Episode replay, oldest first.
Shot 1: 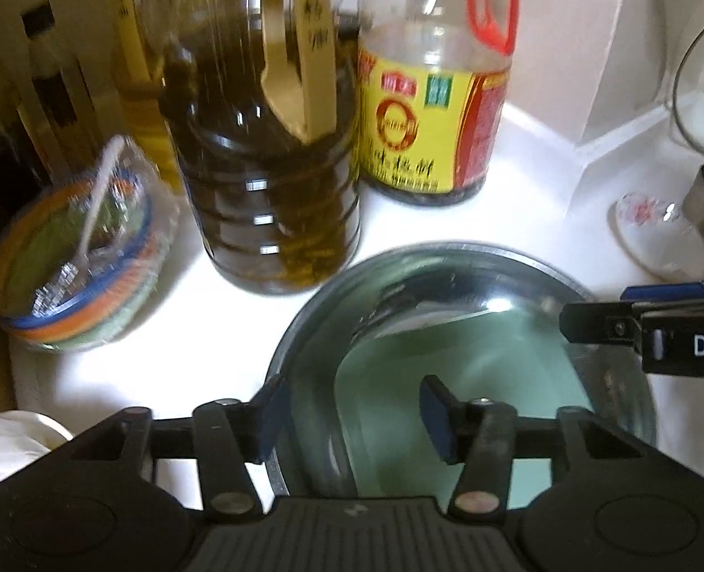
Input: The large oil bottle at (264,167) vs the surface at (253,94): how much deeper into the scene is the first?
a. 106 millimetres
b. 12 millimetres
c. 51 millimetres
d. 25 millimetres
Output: d
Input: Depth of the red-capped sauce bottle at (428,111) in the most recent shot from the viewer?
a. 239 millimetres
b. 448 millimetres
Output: a
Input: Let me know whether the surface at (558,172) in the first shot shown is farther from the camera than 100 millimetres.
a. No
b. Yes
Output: b
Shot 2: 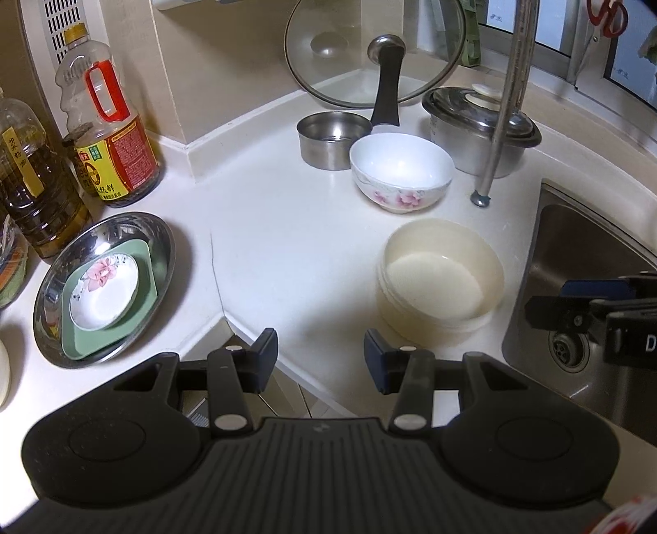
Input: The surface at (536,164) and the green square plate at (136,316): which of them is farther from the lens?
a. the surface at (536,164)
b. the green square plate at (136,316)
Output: a
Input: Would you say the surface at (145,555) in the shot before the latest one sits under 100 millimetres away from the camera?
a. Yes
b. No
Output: a
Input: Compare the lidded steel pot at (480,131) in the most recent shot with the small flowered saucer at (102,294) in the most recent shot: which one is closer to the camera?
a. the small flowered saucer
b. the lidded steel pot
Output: a
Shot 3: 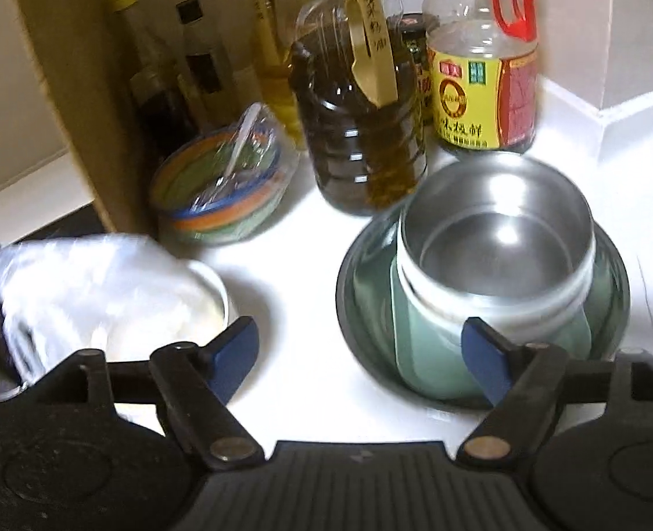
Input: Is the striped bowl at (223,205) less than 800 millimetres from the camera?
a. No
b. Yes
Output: b
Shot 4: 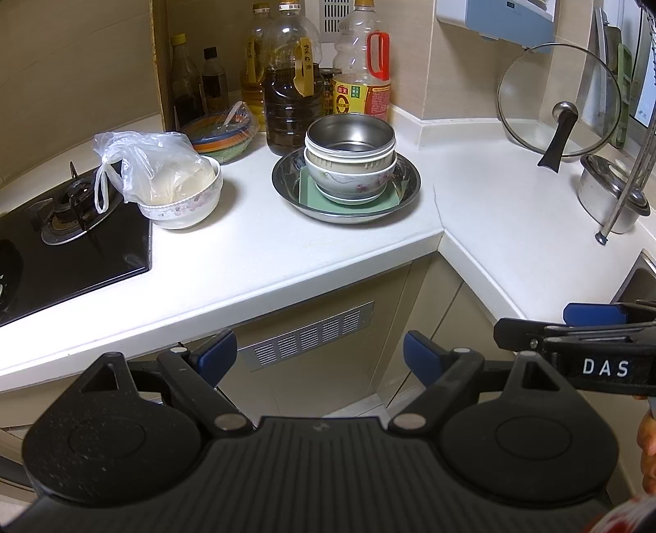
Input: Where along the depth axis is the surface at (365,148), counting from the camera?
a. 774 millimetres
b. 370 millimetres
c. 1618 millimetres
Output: b
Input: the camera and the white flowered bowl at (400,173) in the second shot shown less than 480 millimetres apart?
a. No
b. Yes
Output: b
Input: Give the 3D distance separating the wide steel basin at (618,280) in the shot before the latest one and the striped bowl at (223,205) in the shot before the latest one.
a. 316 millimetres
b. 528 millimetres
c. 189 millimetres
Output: a
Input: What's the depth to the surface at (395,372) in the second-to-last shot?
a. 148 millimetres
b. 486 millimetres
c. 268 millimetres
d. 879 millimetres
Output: c
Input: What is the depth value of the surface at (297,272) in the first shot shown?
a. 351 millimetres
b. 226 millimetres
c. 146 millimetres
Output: b
